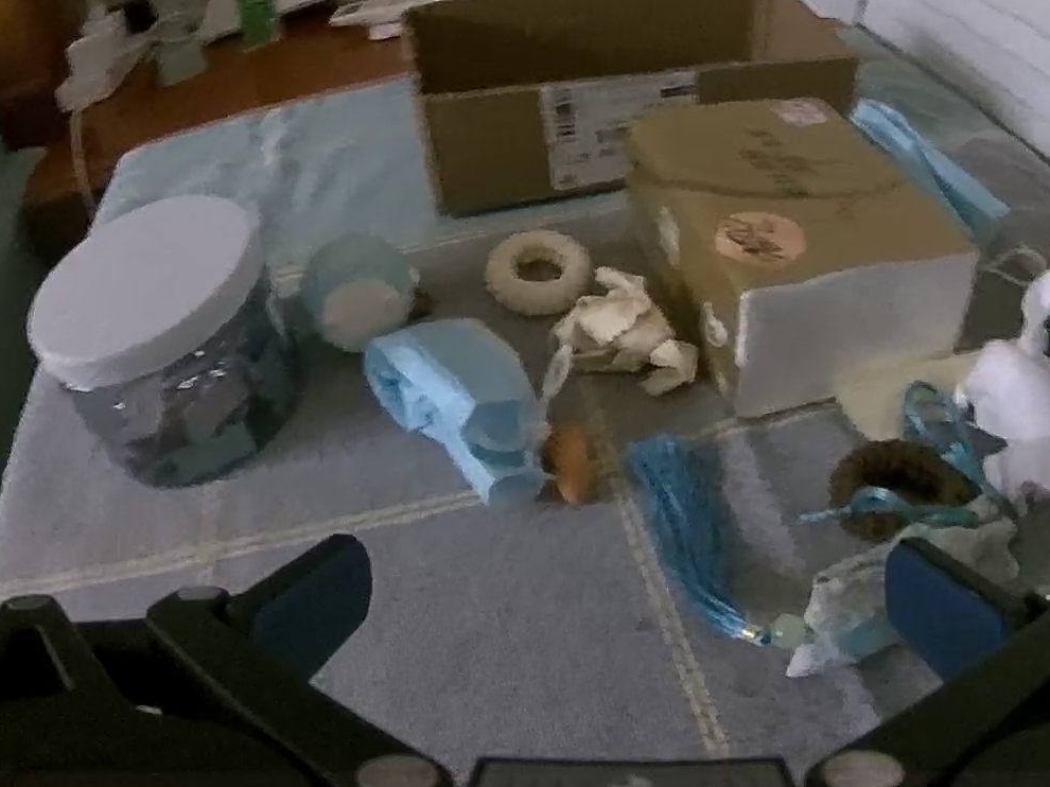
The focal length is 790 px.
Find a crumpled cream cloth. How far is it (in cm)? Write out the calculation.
Position in the image: (629, 334)
Endpoints: (577, 300), (692, 383)
Span in pixels = sqrt((692 - 577)**2 + (383 - 300)**2) = 142 px
Real span ~ 5.3 cm
Distance = focal length * real span / span in pixels = 790 * 5.3 / 142 = 29.5 cm
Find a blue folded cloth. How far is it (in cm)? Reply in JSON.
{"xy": [454, 387], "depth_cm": 24.6}
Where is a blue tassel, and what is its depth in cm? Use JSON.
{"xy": [687, 536], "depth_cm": 24.5}
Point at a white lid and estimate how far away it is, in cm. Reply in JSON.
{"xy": [162, 345], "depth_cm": 22.8}
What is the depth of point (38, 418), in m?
0.291
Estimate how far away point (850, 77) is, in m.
0.384
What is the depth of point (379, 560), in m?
0.245
